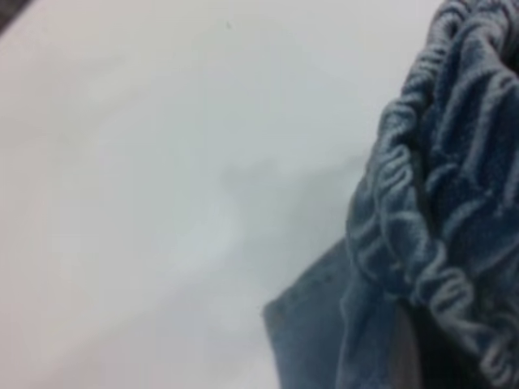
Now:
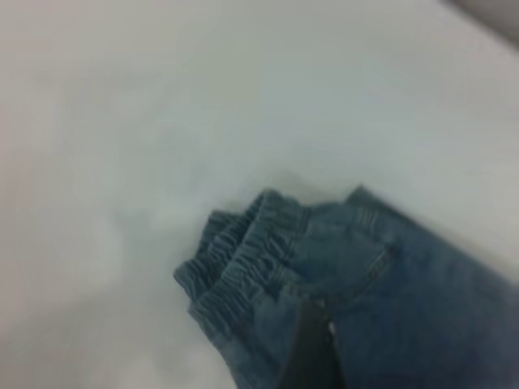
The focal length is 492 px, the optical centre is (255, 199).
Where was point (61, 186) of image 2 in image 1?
[74, 201]
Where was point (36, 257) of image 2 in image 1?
[37, 283]
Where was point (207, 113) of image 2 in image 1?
[229, 91]
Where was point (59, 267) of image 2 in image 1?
[56, 293]
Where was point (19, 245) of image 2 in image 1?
[25, 270]
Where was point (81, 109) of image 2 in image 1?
[105, 118]
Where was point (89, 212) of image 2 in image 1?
[96, 225]
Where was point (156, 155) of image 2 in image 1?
[172, 148]
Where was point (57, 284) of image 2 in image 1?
[52, 313]
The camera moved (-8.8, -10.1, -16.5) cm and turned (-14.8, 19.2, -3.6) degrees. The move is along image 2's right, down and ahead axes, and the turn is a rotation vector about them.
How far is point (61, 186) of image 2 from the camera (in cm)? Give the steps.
In image 1: (74, 201)
Lens distortion: small
Corrected for the turn = (74, 201) rotated by (14.8, -19.2, 3.6) degrees = (-159, 35)
Disparity in x = -159 − 61 = -220 px
Pixels from centre = -159 − 255 = -414 px
Depth = (focal length × move right − pixels from centre × move ahead) ÷ disparity = (492 × (-8.8) − (-414) × (-16.5)) ÷ (-220) = (-4329.6 − 6831) ÷ (-220) = -11160.6 ÷ (-220) = 50.7 cm
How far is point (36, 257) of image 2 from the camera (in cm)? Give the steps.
In image 1: (37, 283)
Lens distortion: small
Corrected for the turn = (37, 283) rotated by (14.8, -19.2, 3.6) degrees = (-205, 135)
Disparity in x = -205 − 36 = -241 px
Pixels from centre = -205 − 255 = -460 px
Depth = (focal length × move right − pixels from centre × move ahead) ÷ disparity = (492 × (-8.8) − (-460) × (-16.5)) ÷ (-241) = (-4329.6 − 7590) ÷ (-241) = -11919.6 ÷ (-241) = 49.5 cm
